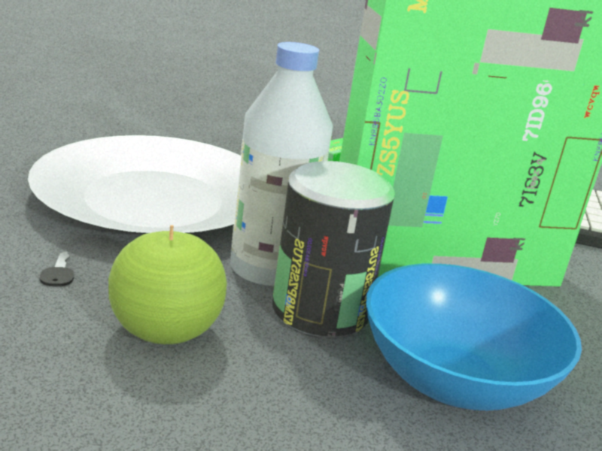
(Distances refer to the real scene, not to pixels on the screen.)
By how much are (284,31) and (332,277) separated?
1042 millimetres

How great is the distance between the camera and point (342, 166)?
1.740 ft

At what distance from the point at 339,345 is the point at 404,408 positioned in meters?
0.073

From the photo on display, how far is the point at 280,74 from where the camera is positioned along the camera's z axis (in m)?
0.534

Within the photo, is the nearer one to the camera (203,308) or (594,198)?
(203,308)

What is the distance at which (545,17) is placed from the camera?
20.87 inches

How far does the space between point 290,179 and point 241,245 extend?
97 millimetres

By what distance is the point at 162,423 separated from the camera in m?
0.429

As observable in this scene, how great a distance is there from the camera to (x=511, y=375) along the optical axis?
1.664ft

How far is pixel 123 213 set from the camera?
653mm

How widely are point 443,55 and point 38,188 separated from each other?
357 millimetres

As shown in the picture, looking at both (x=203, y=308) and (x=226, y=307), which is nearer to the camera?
(x=203, y=308)

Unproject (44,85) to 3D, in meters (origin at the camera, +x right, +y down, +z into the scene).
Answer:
(-0.332, -0.182, 0.957)

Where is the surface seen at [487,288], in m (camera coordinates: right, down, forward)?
(0.138, 0.046, 0.545)

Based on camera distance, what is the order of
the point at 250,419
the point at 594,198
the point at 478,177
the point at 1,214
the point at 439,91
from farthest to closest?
the point at 594,198
the point at 1,214
the point at 478,177
the point at 439,91
the point at 250,419

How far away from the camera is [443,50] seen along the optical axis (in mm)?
530

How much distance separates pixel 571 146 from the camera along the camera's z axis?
1.910 ft
